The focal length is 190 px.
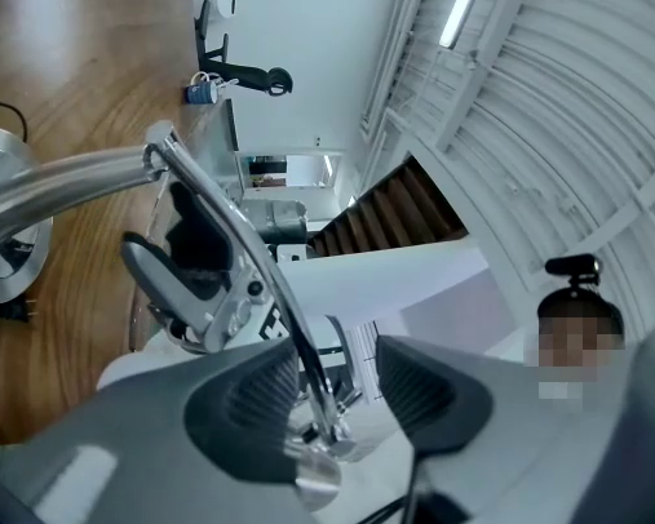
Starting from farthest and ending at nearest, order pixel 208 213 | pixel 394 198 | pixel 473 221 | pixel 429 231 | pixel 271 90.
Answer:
pixel 394 198 → pixel 429 231 → pixel 473 221 → pixel 271 90 → pixel 208 213

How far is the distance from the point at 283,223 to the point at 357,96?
2304 millimetres

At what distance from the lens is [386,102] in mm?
2278

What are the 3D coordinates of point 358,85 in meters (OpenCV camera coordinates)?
(0.442, -2.595, 2.184)

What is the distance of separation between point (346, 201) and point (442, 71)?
100.76 inches

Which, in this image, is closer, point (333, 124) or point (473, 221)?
point (473, 221)

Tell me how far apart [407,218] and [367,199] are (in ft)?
2.18

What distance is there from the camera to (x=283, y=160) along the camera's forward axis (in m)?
3.14

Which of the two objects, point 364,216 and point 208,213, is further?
point 364,216

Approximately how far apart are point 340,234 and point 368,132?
1694mm

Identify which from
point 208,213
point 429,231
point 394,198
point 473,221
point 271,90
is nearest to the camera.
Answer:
point 208,213

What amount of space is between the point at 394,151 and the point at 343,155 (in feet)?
4.21

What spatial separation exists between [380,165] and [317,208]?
1.34 m

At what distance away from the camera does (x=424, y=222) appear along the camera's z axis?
2.00 m

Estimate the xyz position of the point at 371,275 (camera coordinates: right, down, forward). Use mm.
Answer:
(276, 88, 1211)

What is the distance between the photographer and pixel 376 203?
251.7cm

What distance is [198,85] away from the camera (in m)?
0.39

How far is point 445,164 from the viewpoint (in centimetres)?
159.5

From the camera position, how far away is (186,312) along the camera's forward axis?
0.450 feet

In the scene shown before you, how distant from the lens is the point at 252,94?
2030 millimetres

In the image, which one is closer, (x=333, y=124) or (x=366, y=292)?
(x=366, y=292)

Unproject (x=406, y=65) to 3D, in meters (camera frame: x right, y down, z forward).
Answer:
(1.079, -2.700, 1.779)

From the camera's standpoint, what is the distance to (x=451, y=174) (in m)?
1.57
